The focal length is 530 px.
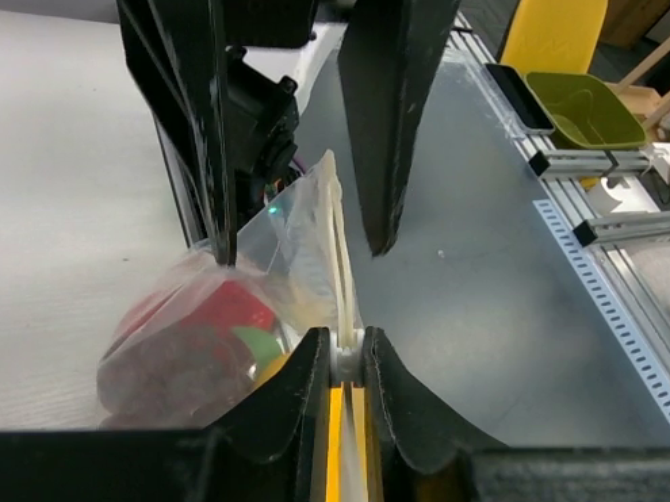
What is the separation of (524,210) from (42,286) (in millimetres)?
569

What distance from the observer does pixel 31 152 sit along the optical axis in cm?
47.2

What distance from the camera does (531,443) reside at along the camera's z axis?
49.6 centimetres

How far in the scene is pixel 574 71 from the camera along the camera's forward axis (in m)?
1.591

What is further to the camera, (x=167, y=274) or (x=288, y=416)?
(x=167, y=274)

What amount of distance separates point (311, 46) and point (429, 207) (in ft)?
0.923

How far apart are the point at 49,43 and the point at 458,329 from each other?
0.515 metres

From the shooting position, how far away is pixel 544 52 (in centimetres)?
150.5

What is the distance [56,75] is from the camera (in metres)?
0.533

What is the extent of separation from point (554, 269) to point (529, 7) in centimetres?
103.3

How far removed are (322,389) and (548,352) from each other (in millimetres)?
528

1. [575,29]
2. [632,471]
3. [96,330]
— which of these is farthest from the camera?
[575,29]

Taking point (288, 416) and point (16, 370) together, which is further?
point (16, 370)

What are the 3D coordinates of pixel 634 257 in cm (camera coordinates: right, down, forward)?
(43.2, 1.0, 75.3)

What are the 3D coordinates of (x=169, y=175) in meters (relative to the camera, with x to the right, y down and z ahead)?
(-0.159, -0.073, 0.516)

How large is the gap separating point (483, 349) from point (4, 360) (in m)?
0.423

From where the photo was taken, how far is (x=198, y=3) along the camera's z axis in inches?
4.74

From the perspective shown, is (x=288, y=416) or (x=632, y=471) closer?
(x=632, y=471)

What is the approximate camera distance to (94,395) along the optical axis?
0.375 meters

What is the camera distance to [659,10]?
3.335 metres

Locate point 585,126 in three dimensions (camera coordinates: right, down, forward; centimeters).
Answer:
(77.6, -38.5, 163.4)

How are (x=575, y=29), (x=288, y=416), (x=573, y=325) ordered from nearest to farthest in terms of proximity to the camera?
(x=288, y=416)
(x=573, y=325)
(x=575, y=29)

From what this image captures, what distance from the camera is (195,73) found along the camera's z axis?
0.125 m
